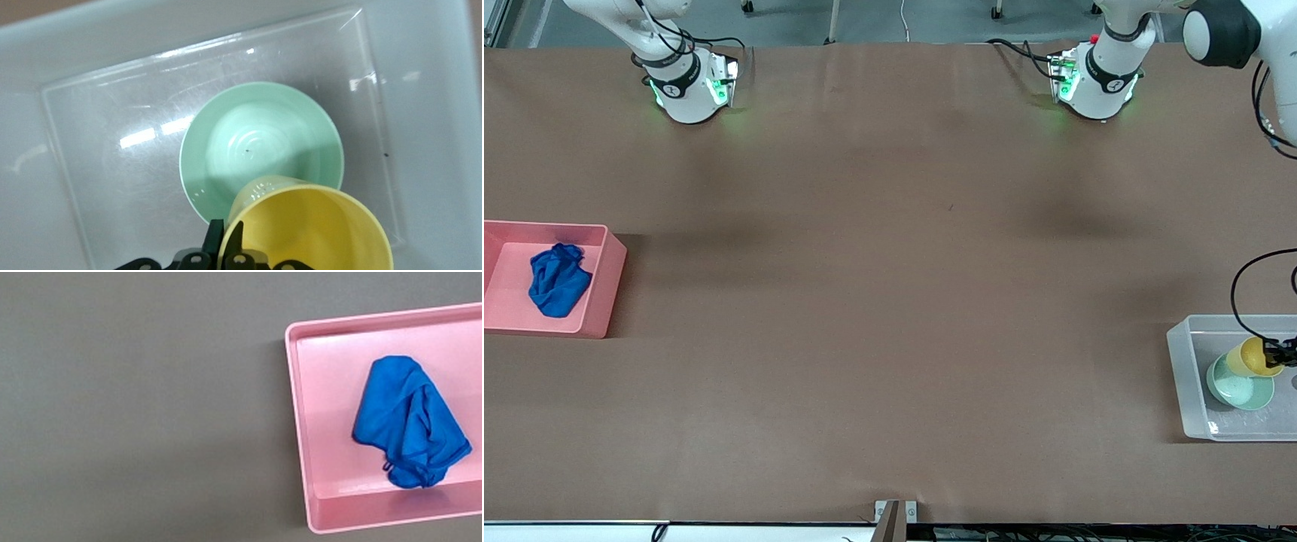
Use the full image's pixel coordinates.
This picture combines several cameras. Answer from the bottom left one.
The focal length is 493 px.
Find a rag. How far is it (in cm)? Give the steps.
Pixel: (408, 422)
Edges: (368, 380), (446, 472)
Apparent span = √((446 − 368)² + (472 − 380)²) = 121 px
Real span ≈ 15.3 cm
Distance from the camera = focal length × real span / apparent span = 493 × 15.3 / 121 = 62.3 cm
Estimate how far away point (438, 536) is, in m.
0.67
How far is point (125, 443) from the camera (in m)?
0.65
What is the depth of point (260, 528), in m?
0.66
